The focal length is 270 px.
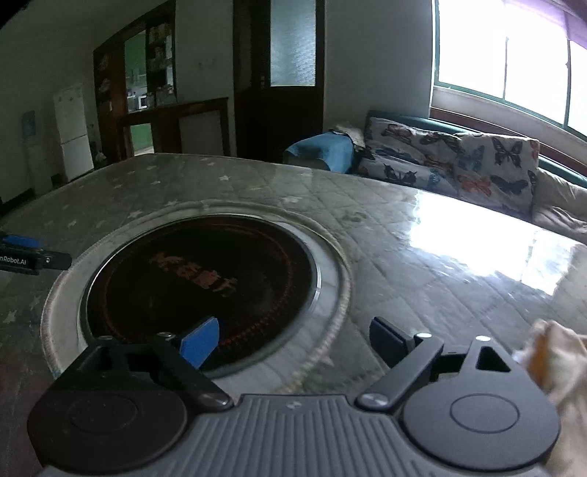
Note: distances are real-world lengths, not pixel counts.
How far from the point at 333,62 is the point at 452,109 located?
1107 millimetres

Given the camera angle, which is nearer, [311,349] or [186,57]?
[311,349]

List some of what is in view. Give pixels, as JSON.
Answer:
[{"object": "pale peach cloth", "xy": [558, 367]}]

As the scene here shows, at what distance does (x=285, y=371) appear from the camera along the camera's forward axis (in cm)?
16.4

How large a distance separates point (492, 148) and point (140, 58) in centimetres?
486.7

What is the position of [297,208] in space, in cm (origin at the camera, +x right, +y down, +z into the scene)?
(0.3, -6.2, 35.4)

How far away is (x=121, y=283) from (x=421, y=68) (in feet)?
6.595

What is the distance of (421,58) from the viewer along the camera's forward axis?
52.57 inches

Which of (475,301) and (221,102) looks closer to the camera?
(475,301)

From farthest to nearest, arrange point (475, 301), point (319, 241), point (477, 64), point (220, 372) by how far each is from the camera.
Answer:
1. point (477, 64)
2. point (319, 241)
3. point (475, 301)
4. point (220, 372)

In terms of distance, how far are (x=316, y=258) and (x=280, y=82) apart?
259.7cm

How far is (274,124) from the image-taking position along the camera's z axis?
231.3 centimetres

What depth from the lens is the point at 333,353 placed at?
17.5 cm

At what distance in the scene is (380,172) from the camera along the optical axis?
1433 mm

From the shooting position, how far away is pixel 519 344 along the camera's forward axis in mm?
161

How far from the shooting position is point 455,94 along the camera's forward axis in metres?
1.747

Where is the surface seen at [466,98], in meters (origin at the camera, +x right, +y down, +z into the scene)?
(1.467, -1.351, 1.719)

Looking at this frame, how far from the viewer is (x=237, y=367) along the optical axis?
0.166m
